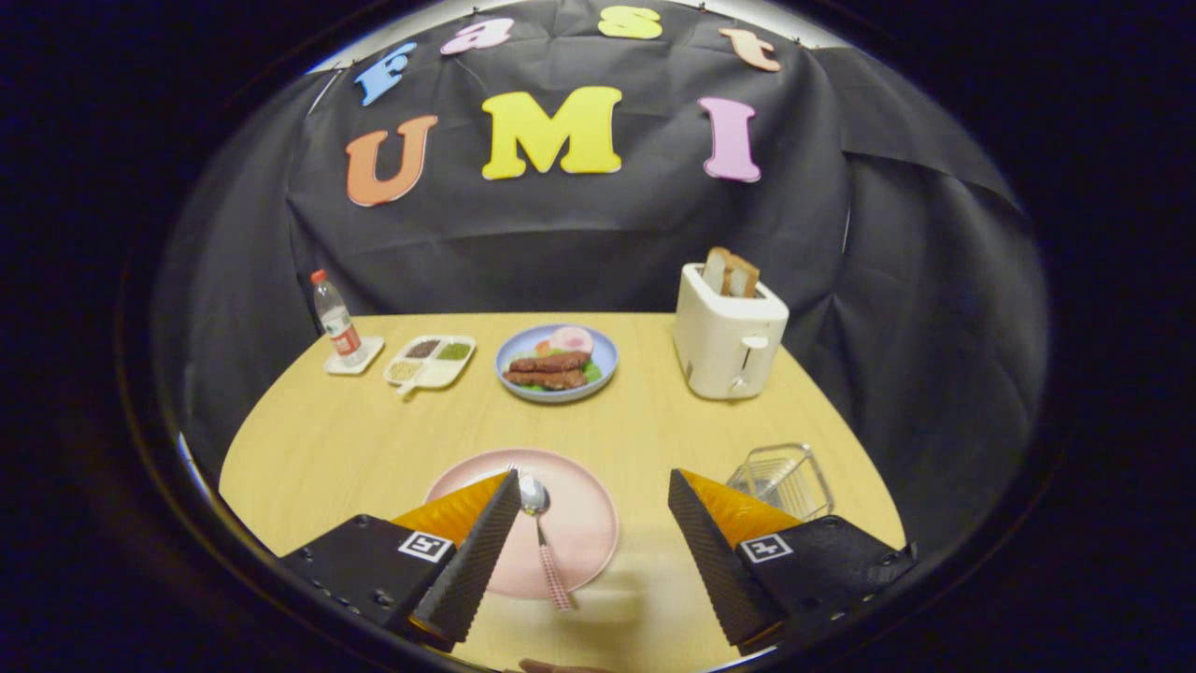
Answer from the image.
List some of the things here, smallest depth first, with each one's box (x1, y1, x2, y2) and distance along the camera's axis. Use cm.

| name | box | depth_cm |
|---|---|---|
| pink plate | [425, 449, 619, 599] | 25.0 |
| metal spoon | [519, 473, 573, 611] | 27.4 |
| white toaster | [673, 263, 789, 399] | 37.8 |
| bread slice | [728, 255, 760, 298] | 42.8 |
| grilled sausage | [504, 369, 588, 391] | 42.9 |
| bread slice | [703, 247, 733, 295] | 44.5 |
| white divided dish | [383, 335, 477, 394] | 44.8 |
| grilled sausage | [509, 351, 590, 372] | 45.7 |
| blue plate | [495, 323, 619, 404] | 52.2 |

